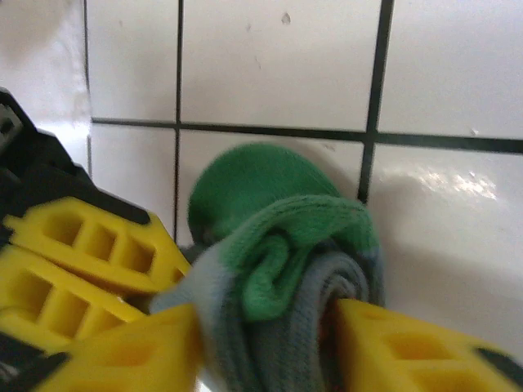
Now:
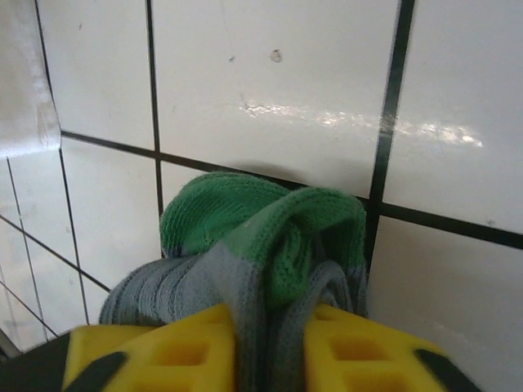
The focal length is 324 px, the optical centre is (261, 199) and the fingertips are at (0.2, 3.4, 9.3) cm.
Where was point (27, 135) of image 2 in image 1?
[63, 120]
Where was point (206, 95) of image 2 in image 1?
[224, 65]
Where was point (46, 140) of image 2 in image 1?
[79, 126]
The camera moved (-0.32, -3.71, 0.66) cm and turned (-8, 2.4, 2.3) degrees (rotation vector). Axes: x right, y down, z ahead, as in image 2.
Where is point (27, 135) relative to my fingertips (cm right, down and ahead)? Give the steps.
Same point in image 1: (63, 120)
Lens distortion: small
With the camera's turn undone = (63, 120) rotated by (8, -2.4, -2.3) degrees = (30, 76)
Parallax in y = 76 - 135 = -59 px
Pixels from centre = 76 - 199 = -123 px
Depth = (focal length * move down - pixels from centre * move ahead) / parallax = (324 * (-3.71) - (-123) * 0.66) / (-59) = (-1202.04 - (-81.18)) / (-59) = -1120.86 / (-59) = 19.0 cm
Right of the camera: about -13.9 cm
Down from the camera: about -3.8 cm
Offset = (right, down, depth) - fingertips = (-13.9, -3.8, 19.0) - (0.2, 3.4, 9.3) = (-14.1, -7.2, 9.7) cm
Would closing now pinch that exact spot? no
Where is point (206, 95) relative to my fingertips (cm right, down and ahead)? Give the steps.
Same point in image 1: (224, 65)
Lens distortion: small
With the camera's turn undone = (224, 65) rotated by (8, -2.4, -2.3) degrees = (200, 9)
Parallax in y = 9 - 95 = -86 px
Pixels from centre = 9 - 199 = -190 px
Depth = (focal length * move down - pixels from centre * move ahead) / parallax = (324 * (-3.71) - (-190) * 0.66) / (-86) = (-1202.04 - (-125.4)) / (-86) = -1076.64 / (-86) = 12.5 cm
Right of the camera = (x - centre x) * depth / focal length = (206 - 261) * 12.5 / 324 = -2.1 cm
Down from the camera = (y - centre y) * depth / focal length = (95 - 199) * 12.5 / 324 = -4.0 cm
Offset = (right, down, depth) - fingertips = (-2.1, -4.0, 12.5) - (0.2, 3.4, 9.3) = (-2.3, -7.4, 3.2) cm
Would closing now pinch that exact spot? no
